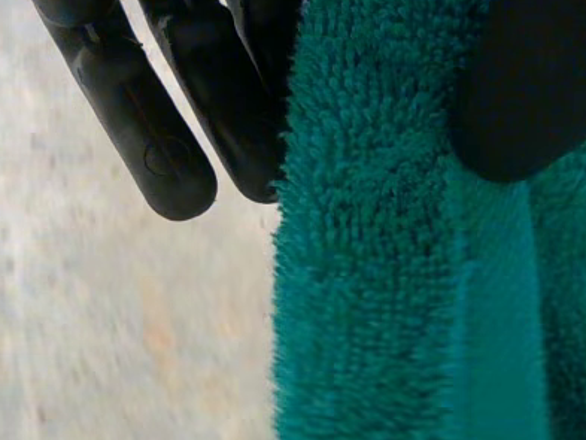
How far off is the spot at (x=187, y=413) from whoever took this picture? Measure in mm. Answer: 510
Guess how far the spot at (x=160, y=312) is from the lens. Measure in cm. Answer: 55.4
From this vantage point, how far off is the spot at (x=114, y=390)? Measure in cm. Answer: 52.2
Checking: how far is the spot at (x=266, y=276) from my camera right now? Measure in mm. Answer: 567
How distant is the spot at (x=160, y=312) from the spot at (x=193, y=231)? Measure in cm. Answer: 8.6
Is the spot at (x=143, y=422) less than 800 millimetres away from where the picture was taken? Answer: yes
